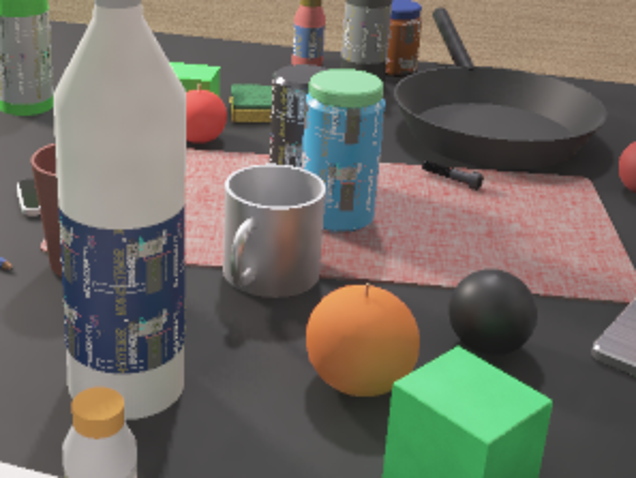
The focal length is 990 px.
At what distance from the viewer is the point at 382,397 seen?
0.760m

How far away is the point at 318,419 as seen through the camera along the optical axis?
2.402ft

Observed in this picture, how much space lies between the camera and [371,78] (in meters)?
0.937

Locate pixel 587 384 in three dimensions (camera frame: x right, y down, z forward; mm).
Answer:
(200, 108, 797)

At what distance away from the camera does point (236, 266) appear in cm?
81.0

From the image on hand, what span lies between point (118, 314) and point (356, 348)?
169 millimetres

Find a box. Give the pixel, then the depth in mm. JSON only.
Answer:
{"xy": [465, 449], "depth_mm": 604}

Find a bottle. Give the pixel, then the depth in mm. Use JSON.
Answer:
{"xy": [123, 206], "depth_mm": 628}

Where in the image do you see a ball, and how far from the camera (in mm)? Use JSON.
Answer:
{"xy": [493, 311], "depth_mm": 779}

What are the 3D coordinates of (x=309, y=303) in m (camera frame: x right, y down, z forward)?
(-0.009, 0.054, 0.864)

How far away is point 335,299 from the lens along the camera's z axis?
2.425 feet

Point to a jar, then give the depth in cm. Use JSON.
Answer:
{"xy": [345, 144], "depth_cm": 91.9}

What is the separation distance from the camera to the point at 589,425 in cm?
75.4

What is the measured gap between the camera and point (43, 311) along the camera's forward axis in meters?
0.819

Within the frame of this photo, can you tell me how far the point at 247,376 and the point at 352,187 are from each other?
24.7 centimetres

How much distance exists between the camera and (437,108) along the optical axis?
1.272 m
